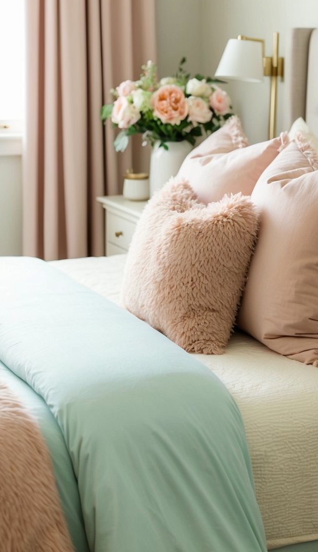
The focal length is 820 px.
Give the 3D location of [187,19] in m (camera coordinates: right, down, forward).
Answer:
(0.13, -1.19, 3.77)

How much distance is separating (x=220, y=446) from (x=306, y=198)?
24.3 inches

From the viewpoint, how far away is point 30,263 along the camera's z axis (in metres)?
2.43

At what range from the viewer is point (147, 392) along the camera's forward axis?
58.7 inches

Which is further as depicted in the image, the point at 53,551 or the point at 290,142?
the point at 290,142

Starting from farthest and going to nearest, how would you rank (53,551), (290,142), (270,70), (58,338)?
(270,70) > (290,142) > (58,338) > (53,551)

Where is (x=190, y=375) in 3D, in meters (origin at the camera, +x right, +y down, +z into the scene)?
(0.06, 0.19, 1.56)

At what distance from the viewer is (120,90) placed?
3189 mm

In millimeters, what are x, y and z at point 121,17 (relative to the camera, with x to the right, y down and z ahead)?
(-163, -1117, 3513)

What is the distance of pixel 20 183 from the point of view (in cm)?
362

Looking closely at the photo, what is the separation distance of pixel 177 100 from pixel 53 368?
1.72m

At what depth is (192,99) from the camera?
3.10m

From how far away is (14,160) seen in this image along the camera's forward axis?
3584 millimetres

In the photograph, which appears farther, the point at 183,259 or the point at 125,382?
the point at 183,259

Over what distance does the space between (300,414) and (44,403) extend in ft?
1.62

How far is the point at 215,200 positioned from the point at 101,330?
23.5 inches

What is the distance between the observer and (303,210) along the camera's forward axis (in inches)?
70.5

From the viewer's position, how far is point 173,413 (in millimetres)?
1470

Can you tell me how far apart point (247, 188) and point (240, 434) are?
0.84m

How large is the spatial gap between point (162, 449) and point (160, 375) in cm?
16

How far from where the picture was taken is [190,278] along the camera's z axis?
1.85m

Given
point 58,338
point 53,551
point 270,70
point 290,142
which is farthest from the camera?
point 270,70

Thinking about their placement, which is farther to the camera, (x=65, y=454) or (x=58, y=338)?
(x=58, y=338)
